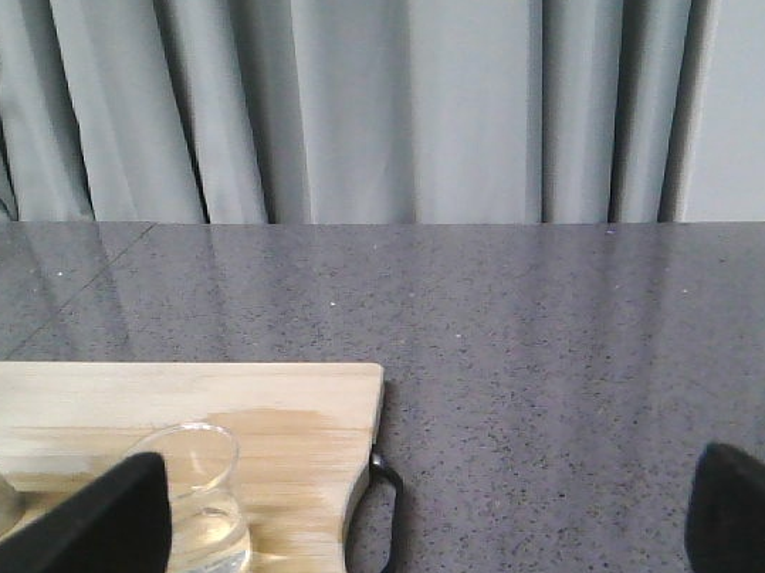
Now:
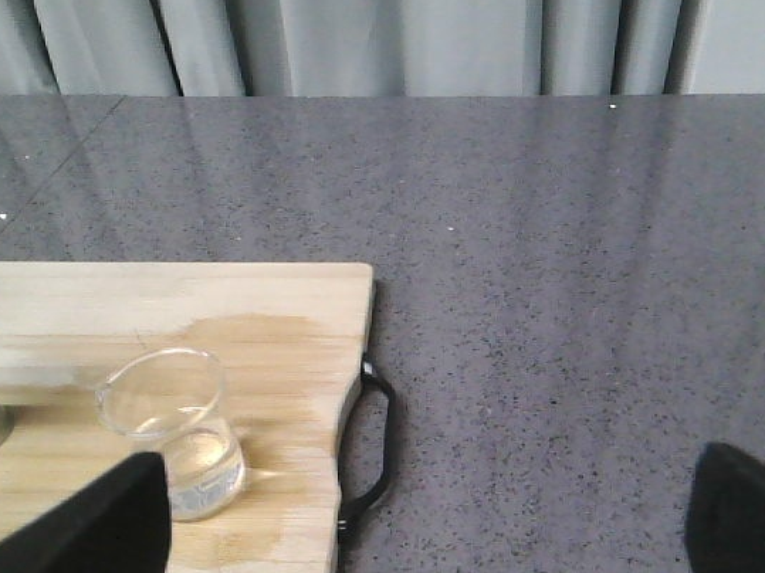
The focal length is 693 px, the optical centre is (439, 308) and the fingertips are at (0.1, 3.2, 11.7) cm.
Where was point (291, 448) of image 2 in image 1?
[299, 533]
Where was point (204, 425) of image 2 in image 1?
[214, 506]
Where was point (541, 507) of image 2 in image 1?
out of view
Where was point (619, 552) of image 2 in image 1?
out of view
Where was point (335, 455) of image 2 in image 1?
[342, 541]
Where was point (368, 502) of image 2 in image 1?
out of view
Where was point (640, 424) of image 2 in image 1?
[650, 517]
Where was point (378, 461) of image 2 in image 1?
[385, 551]
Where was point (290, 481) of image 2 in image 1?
[296, 565]
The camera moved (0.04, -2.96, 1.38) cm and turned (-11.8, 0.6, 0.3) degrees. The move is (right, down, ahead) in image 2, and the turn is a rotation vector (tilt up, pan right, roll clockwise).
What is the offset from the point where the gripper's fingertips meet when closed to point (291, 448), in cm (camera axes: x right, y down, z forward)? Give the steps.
In image 1: (299, 533)
Lens distortion: small
Corrected for the turn = (299, 533) rotated by (11.8, -0.6, -0.3) degrees = (298, 384)
Disparity in y = 384 - 448 = -64 px
Pixels from centre = 384 - 308 = 76 px
Depth = (focal length * move down - pixels from centre * move ahead) / disparity = (693 * (-2.96) - 76 * 1.38) / (-64) = (-2051.28 - 104.88) / (-64) = -2156.16 / (-64) = 33.7 cm
Right of the camera = (x - centre x) * depth / focal length = (291 - 439) * 33.7 / 693 = -7.2 cm
Down from the camera = (y - centre y) * depth / focal length = (448 - 308) * 33.7 / 693 = 6.8 cm
Offset = (right, down, depth) - fingertips = (-7.2, 6.8, 33.7) - (0.1, 3.2, 11.7) = (-7.3, 3.6, 22.0) cm
Between the fingers? no
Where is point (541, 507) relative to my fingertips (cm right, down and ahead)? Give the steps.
In image 1: out of view, so can't triangulate
Depth by eye: about 32.4 cm
Right of the camera = (x - centre x) * depth / focal length = (541 - 439) * 32.4 / 693 = 4.8 cm
Down from the camera = (y - centre y) * depth / focal length = (507 - 308) * 32.4 / 693 = 9.3 cm
Offset = (right, down, depth) - fingertips = (4.8, 9.3, 32.4) - (0.1, 3.2, 11.7) = (4.7, 6.1, 20.7) cm
Between the fingers? no
